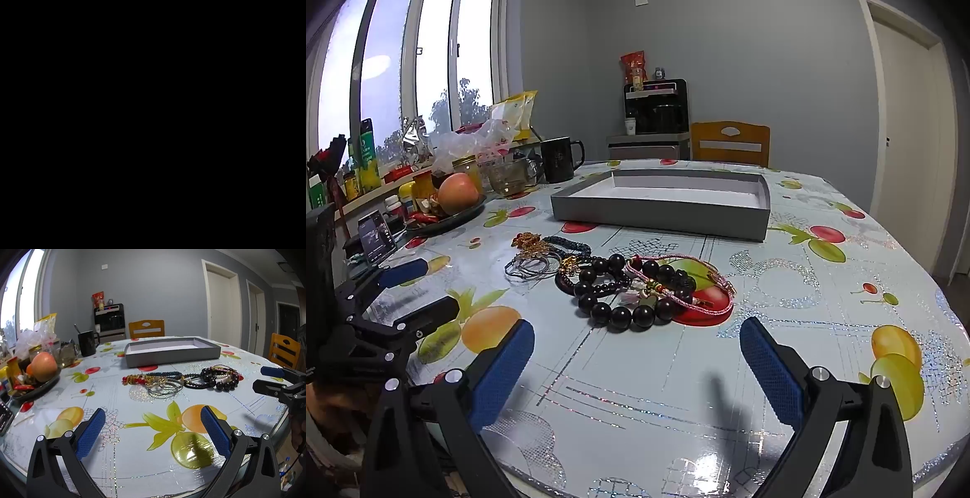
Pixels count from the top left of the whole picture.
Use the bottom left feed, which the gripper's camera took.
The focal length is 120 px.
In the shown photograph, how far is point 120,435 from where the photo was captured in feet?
0.389

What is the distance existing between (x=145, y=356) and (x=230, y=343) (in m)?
2.450

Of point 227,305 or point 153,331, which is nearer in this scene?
point 153,331

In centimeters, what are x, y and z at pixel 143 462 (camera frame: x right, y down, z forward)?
(-0.9, 8.1, 8.9)

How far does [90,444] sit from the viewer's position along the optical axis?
0.073 meters

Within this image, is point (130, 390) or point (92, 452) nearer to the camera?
point (92, 452)

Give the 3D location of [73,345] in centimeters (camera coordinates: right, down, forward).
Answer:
(-34.2, -12.9, 41.6)

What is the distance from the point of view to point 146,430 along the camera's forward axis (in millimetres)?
126

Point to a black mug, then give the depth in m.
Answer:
[87,342], 0.464 m

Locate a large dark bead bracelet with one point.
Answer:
[220, 380]

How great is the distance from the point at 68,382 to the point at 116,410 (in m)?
0.199

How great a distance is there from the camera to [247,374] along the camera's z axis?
0.225 metres

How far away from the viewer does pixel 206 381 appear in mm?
198

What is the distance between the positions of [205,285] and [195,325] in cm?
74.4

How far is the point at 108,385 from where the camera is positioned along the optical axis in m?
0.228

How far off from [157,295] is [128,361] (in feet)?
4.869

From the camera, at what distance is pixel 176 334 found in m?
1.615

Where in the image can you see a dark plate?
(39, 389)

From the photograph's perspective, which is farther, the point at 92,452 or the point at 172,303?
the point at 172,303

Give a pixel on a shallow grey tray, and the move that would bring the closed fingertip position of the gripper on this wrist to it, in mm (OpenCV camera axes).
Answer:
(172, 358), offset (52, -80, 179)

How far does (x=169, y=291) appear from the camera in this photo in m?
1.327
